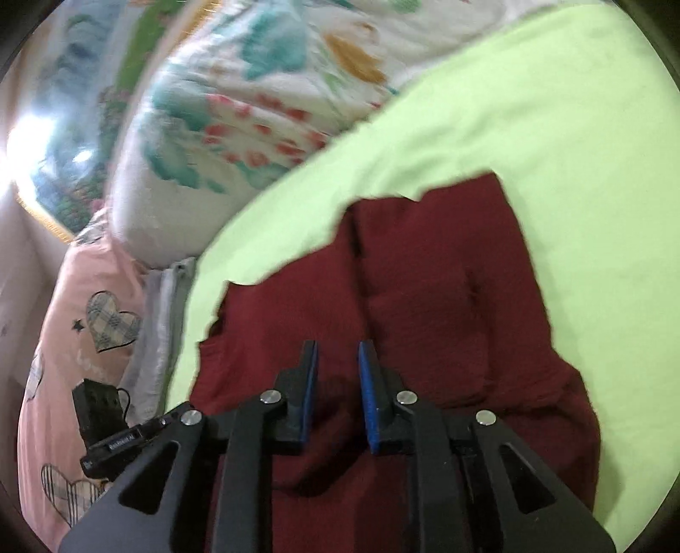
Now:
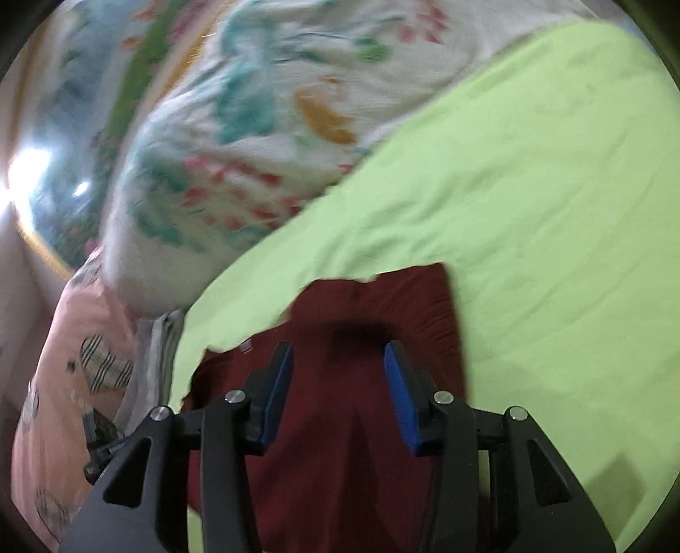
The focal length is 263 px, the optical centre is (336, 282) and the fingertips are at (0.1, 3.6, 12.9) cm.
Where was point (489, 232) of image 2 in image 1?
[531, 153]
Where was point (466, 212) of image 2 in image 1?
[506, 137]
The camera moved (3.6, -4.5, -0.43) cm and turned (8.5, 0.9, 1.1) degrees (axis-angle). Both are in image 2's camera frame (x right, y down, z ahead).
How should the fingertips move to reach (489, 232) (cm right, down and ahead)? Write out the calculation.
Same point in image 1: (531, 153)
Lens distortion: too large to triangulate
Estimated depth: about 16.2 cm
Right of the camera: about 10.9 cm
Down from the camera: about -3.5 cm
Offset = (right, down, depth) - fingertips = (10.9, -3.5, 16.2) - (0.1, 3.6, 12.9) = (10.8, -7.1, 3.3) cm
Would the fingertips close on that exact spot? no
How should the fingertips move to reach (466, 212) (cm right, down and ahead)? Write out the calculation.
Same point in image 1: (506, 137)
Lens distortion: too large to triangulate
Estimated depth: about 18.7 cm
Right of the camera: about 10.4 cm
Down from the camera: about -5.6 cm
Offset = (right, down, depth) - fingertips = (10.4, -5.6, 18.7) - (0.1, 3.6, 12.9) = (10.3, -9.2, 5.8) cm
Would the fingertips close on that exact spot? no
